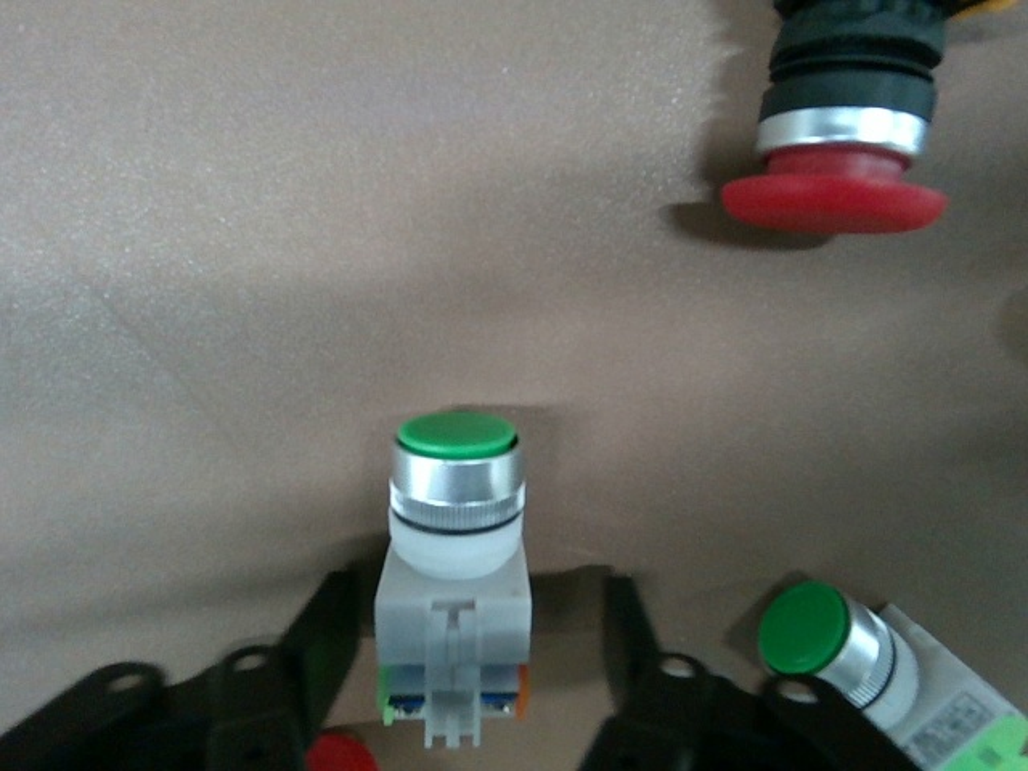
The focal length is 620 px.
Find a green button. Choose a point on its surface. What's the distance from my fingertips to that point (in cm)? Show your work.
Where the fingertips would meet: pixel (479, 627), depth ~ 16.4 cm
Green button: pixel (805, 627), depth ~ 14.6 cm
Forward = object depth - fingertip depth = 14.6 - 16.4 = -1.8 cm
Right of the fingertips ~ 7.8 cm
Down from the fingertips ~ -0.7 cm
Total distance = sqrt(forward**2 + right**2 + down**2) = sqrt((-1.8)**2 + 7.8**2 + (-0.7)**2) = 8.0 cm
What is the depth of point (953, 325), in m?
0.146
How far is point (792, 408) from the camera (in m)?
0.149
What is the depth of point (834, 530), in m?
0.158
